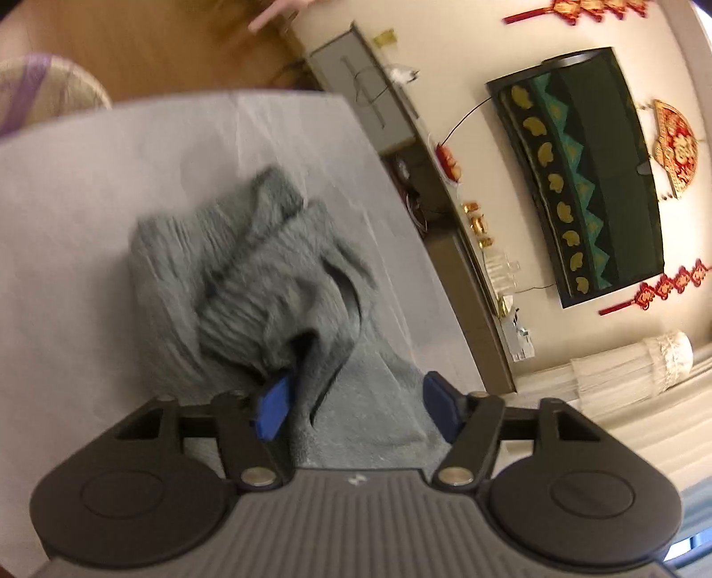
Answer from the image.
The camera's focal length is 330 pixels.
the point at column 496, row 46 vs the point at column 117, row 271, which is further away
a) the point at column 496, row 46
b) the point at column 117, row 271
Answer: a) the point at column 496, row 46
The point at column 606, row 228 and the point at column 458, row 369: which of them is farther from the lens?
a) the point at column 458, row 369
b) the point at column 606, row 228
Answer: b) the point at column 606, row 228
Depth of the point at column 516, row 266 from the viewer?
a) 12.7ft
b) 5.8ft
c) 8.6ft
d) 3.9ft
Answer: b) 5.8ft
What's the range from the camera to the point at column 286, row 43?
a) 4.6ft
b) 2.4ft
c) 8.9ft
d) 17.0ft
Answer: a) 4.6ft
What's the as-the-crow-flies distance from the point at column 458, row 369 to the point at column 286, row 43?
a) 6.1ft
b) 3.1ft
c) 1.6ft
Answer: a) 6.1ft
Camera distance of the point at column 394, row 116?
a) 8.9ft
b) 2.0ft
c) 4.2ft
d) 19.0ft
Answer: c) 4.2ft
